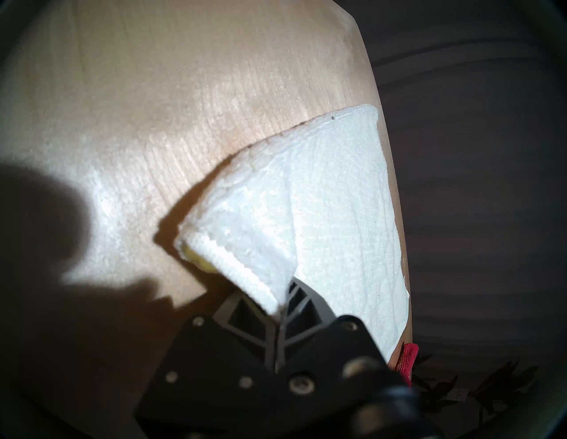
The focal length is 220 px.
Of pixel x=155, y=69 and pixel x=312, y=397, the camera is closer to pixel x=312, y=397.
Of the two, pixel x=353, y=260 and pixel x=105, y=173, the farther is pixel x=353, y=260.
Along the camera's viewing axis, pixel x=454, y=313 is 101.9cm out.
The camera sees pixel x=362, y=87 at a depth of 27.9cm.
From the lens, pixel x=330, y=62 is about 20.0cm away.
